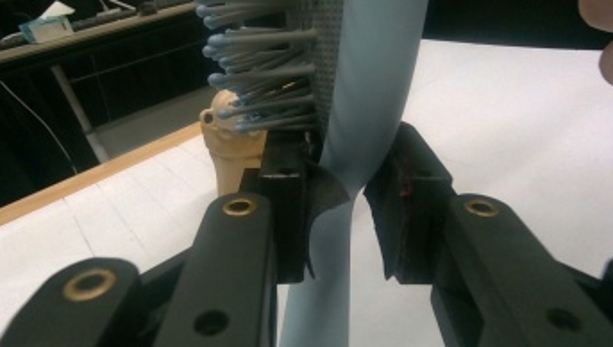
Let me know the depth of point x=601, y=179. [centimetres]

24.4 cm

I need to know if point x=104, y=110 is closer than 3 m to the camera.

yes

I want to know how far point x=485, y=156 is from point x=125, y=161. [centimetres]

40.0 cm

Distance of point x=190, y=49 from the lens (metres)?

1.683 m

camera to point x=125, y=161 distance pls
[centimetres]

47.6 cm

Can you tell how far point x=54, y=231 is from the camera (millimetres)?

329 mm

